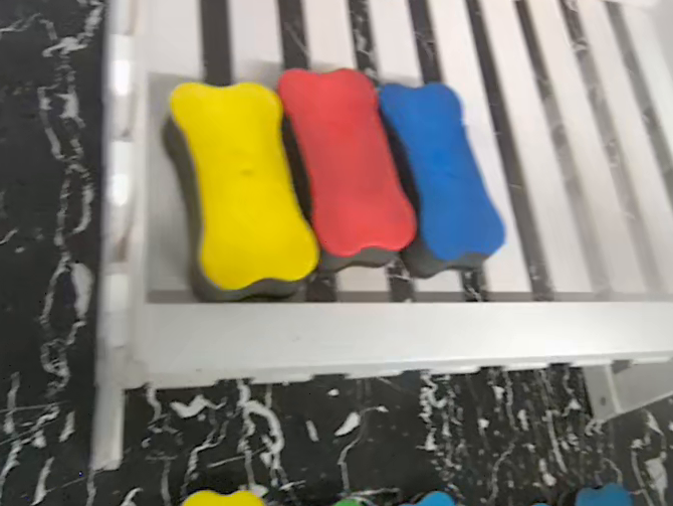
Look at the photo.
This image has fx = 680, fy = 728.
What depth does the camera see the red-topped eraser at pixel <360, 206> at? From the viewpoint of this photo, the red-topped eraser at pixel <360, 206> is 9.0 inches away.
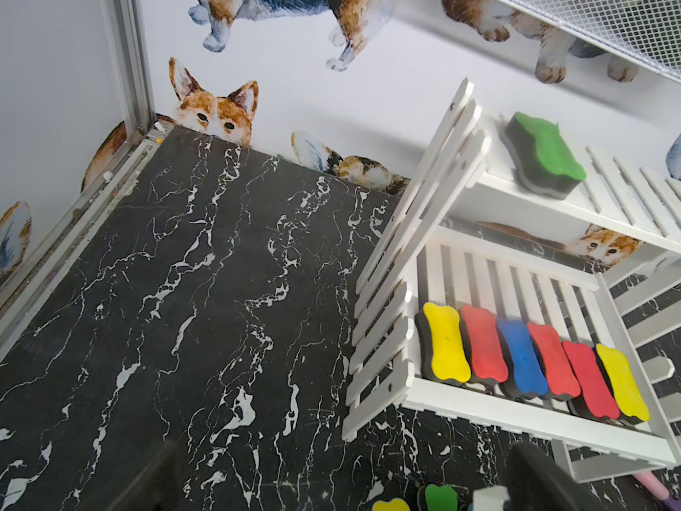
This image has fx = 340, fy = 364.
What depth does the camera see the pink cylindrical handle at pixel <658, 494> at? From the viewpoint of this photo, the pink cylindrical handle at pixel <658, 494> is 17.6 inches away.
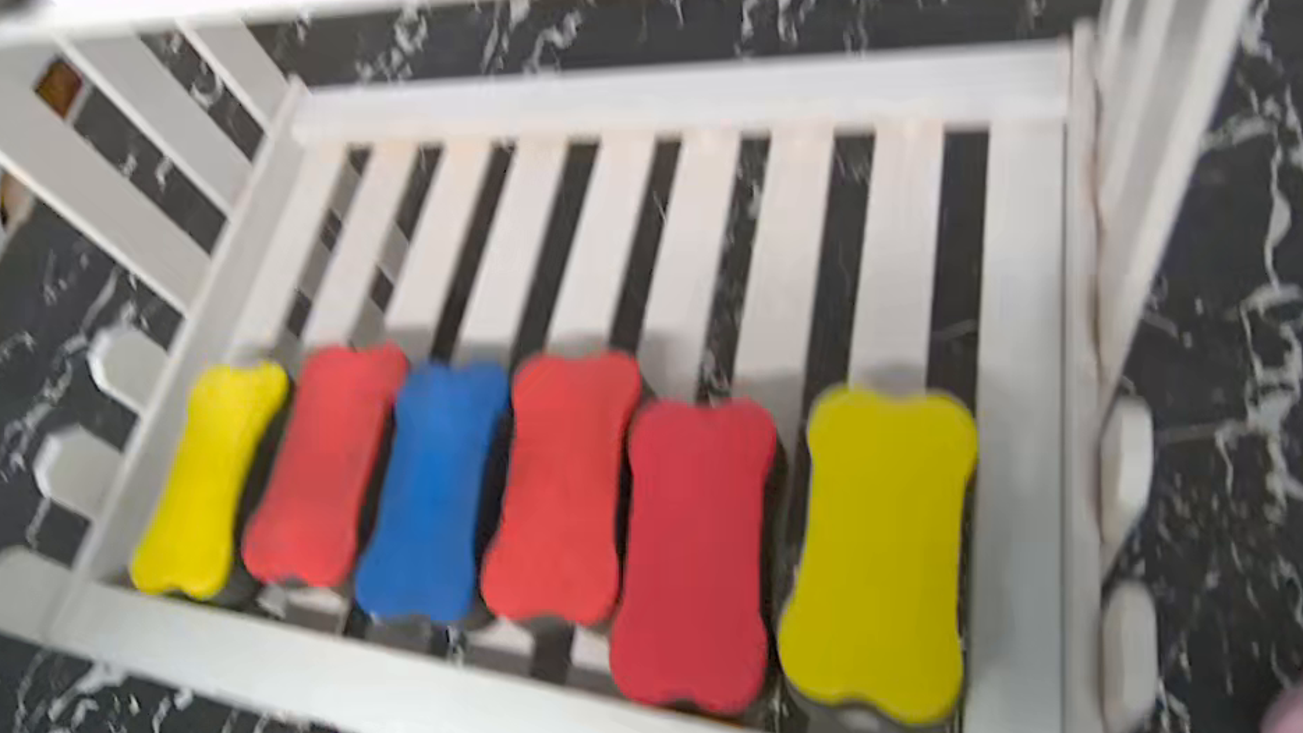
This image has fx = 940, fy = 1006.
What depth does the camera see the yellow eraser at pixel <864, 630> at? From the viewpoint of this photo, the yellow eraser at pixel <864, 630> is 8.2 inches away.
